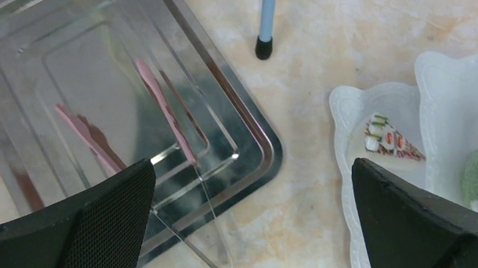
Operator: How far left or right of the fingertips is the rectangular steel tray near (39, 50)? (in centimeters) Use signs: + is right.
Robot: -24.6
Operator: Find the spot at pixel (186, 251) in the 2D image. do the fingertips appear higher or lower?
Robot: higher
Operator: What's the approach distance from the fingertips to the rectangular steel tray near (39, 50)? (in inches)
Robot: 9.2
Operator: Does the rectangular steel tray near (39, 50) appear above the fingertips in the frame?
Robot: yes
